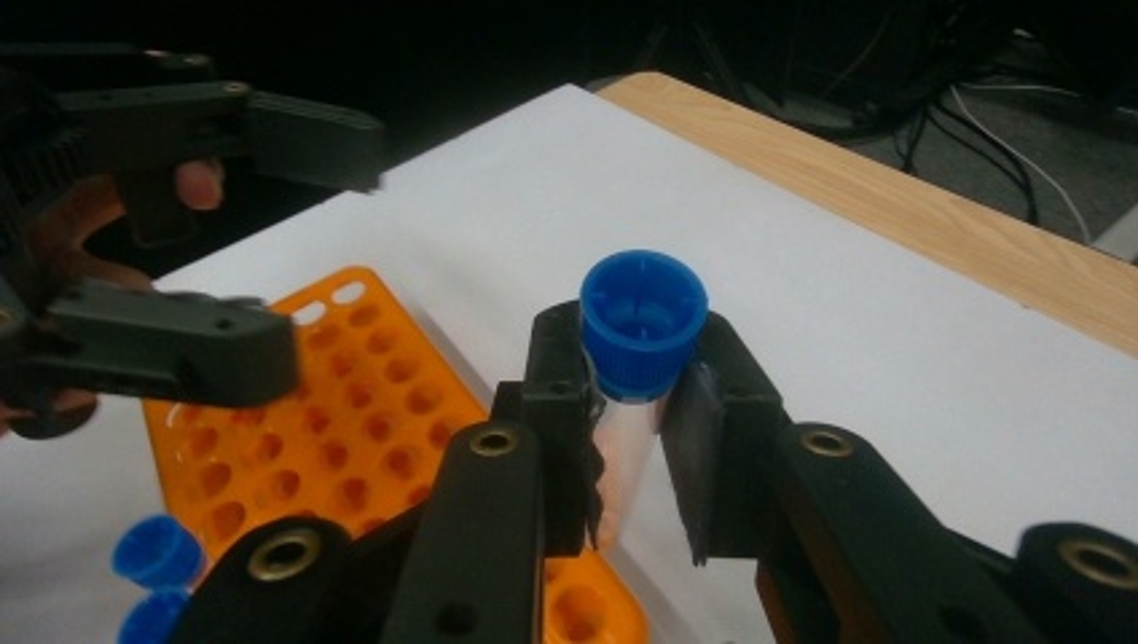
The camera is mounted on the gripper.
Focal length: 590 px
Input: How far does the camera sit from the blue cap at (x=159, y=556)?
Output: Its depth is about 150 millimetres.
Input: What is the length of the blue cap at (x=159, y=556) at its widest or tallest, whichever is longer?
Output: Approximately 20 millimetres.
